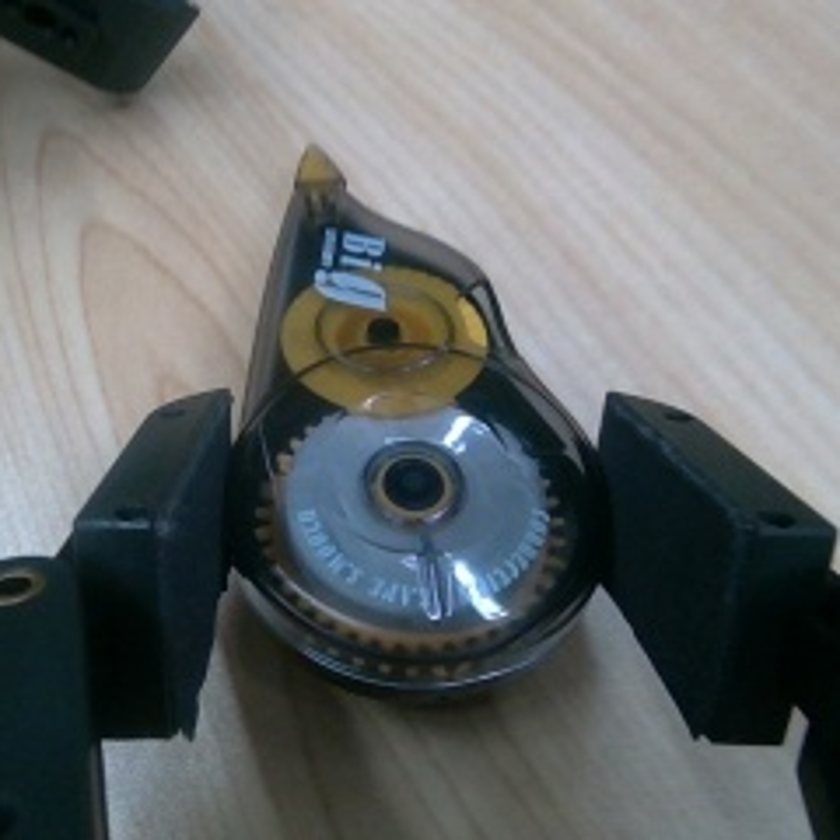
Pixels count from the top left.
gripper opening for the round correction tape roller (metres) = 0.04
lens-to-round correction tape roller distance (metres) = 0.08
